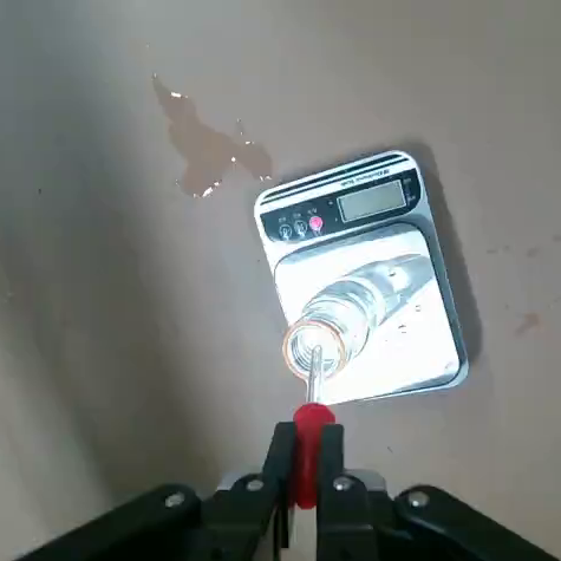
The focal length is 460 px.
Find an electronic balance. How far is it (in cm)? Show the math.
Pixel: (365, 275)
Edge pixels: (331, 169), (385, 395)
Span in pixels = √((385 − 331)² + (395 − 169)²) = 232 px
Real span ≈ 20.0 cm
Depth = focal length × real span / span in pixels = 460 × 20.0 / 232 = 39.7 cm
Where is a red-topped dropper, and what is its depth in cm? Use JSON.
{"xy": [312, 419], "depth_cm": 15.1}
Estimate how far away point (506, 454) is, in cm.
41.9
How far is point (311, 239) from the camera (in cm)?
39.4
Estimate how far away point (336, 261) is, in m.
0.382
